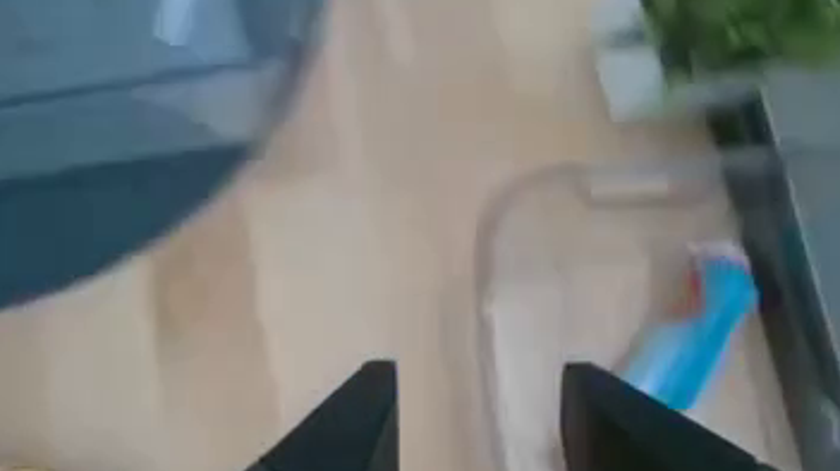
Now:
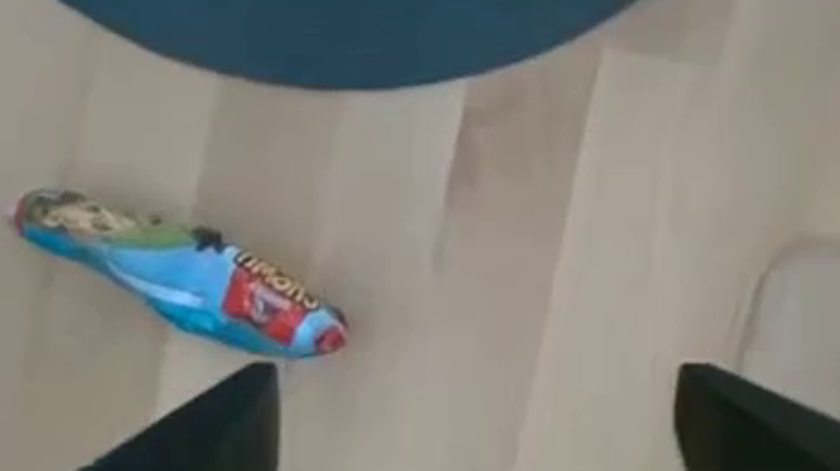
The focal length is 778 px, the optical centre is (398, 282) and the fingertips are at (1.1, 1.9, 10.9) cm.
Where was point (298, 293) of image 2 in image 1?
out of view
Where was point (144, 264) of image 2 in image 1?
out of view
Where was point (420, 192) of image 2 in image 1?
[134, 360]
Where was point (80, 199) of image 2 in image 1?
out of view
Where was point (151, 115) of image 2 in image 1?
out of view
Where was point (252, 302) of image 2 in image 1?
out of view
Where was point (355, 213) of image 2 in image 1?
[84, 396]
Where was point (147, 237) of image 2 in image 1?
out of view
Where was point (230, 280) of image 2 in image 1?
out of view
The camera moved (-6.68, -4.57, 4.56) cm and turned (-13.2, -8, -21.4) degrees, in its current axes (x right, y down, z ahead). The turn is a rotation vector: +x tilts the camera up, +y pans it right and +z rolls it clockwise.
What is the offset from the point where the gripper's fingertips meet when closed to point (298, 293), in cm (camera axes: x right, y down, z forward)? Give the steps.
Match in image 1: out of view, so can't triangulate
Depth by eye ≈ 27.6 cm
Right of the camera = (x − centre x) × depth ÷ focal length = (298 − 398) × 27.6 ÷ 778 = -3.5 cm
Down from the camera = (y − centre y) × depth ÷ focal length = (293 − 282) × 27.6 ÷ 778 = 0.4 cm
Offset = (right, down, depth) − fingertips = (-3.5, 0.4, 27.6) − (1.1, 1.9, 10.9) = (-4.6, -1.5, 16.7) cm
Would closing now pinch that exact spot? no
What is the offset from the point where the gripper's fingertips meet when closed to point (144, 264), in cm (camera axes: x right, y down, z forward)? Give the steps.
Match in image 1: out of view, so can't triangulate
Depth by eye ≈ 27.2 cm
Right of the camera = (x − centre x) × depth ÷ focal length = (144 − 398) × 27.2 ÷ 778 = -8.9 cm
Down from the camera = (y − centre y) × depth ÷ focal length = (264 − 282) × 27.2 ÷ 778 = -0.6 cm
Offset = (right, down, depth) − fingertips = (-8.9, -0.6, 27.2) − (1.1, 1.9, 10.9) = (-10.0, -2.5, 16.3) cm
Would closing now pinch that exact spot? no
